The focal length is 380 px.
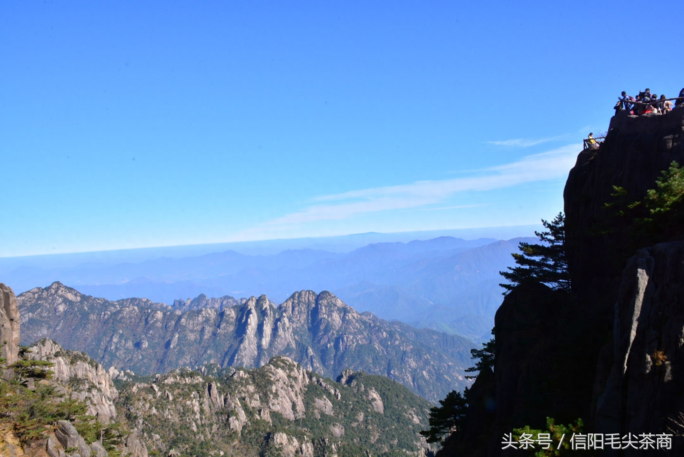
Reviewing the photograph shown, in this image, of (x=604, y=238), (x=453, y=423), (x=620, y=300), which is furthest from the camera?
(x=453, y=423)

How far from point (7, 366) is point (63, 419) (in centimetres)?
729

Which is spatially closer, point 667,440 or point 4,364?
point 667,440

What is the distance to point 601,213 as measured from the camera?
24141 millimetres

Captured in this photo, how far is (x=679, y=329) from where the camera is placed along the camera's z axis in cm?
1237

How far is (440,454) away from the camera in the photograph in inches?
1246

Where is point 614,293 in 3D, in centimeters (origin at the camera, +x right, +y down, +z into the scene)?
(1560, 371, 2186)

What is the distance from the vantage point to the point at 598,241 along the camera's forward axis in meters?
25.3

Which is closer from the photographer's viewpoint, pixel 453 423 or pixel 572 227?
pixel 572 227

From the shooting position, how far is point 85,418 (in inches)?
1299

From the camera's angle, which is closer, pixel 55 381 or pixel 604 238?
pixel 604 238

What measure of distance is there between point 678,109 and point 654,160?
9.85 feet

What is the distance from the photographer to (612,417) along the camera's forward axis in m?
13.8

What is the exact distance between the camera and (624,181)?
2252cm

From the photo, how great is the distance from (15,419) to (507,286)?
122 ft

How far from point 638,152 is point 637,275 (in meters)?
12.3

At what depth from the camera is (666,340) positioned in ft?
41.5

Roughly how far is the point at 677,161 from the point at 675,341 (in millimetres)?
11758

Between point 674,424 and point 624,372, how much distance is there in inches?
80.2

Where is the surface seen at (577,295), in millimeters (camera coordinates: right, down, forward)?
(16471, 4712, 26719)

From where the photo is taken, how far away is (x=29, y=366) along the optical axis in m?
32.1

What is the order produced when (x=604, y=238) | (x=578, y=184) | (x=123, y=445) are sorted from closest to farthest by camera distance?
(x=604, y=238) < (x=578, y=184) < (x=123, y=445)

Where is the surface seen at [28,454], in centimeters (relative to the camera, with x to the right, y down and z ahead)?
(-1860, 1344, 2267)
